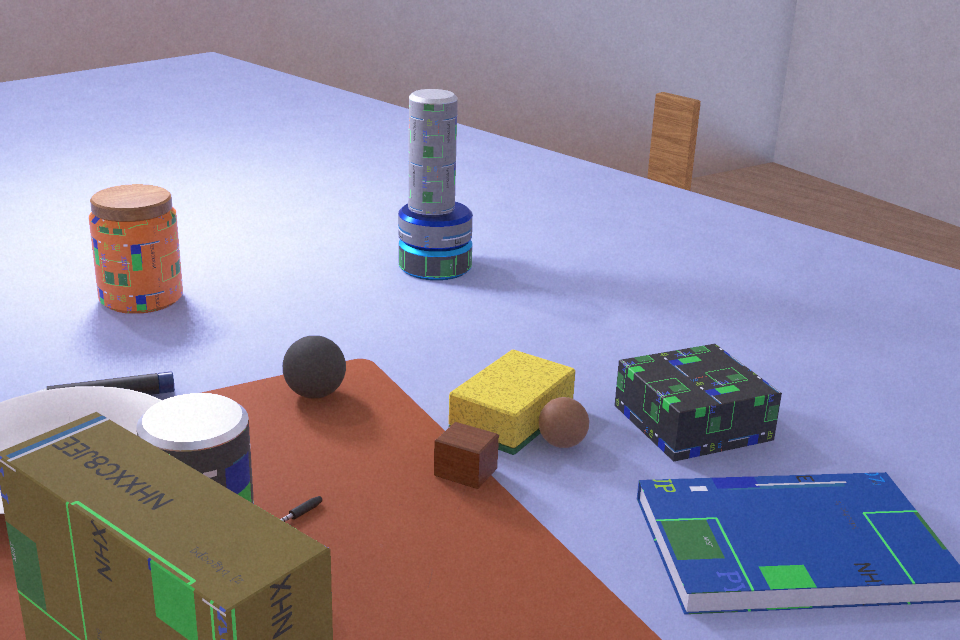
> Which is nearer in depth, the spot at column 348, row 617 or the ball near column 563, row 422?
The spot at column 348, row 617.
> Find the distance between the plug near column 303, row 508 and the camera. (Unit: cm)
84.8 centimetres.
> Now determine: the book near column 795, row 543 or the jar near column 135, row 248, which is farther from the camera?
The jar.
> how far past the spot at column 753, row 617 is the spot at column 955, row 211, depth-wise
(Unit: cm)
346.2 centimetres.
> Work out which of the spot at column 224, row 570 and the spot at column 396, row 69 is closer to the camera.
The spot at column 224, row 570.
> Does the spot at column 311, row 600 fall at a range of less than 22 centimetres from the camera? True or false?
False.
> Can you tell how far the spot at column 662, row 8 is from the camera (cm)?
423.4 centimetres.
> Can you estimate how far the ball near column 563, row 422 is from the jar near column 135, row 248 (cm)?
48.9 centimetres.
